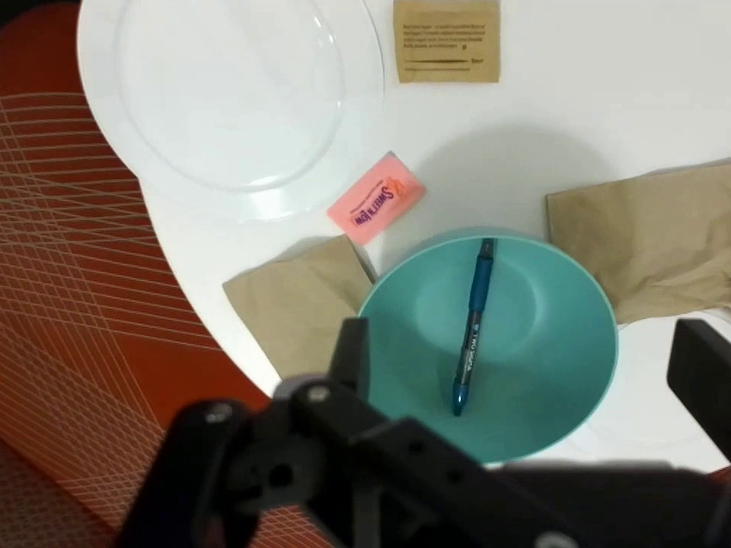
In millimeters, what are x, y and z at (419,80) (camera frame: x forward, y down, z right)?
(343, -119, 33)

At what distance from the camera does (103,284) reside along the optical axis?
0.72 metres

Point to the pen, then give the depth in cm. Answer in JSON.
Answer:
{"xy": [474, 328], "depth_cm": 39.2}

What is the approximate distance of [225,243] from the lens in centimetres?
39.8

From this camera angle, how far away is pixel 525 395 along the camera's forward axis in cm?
40.6

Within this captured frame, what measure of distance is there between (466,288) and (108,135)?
0.25 m

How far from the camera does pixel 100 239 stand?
701 millimetres

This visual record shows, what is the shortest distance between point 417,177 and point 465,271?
74 millimetres

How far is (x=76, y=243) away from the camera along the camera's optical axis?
2.308 ft

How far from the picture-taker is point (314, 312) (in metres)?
0.41

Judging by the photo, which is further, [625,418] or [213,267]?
[625,418]

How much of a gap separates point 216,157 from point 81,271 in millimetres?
429

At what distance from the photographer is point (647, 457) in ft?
1.49

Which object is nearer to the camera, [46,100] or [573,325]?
[573,325]

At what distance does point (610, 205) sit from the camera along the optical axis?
0.37 m

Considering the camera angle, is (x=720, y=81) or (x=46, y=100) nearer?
(x=720, y=81)

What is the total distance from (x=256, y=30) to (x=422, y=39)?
9.9cm

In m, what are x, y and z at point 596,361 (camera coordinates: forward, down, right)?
(0.362, 0.059, 0.155)
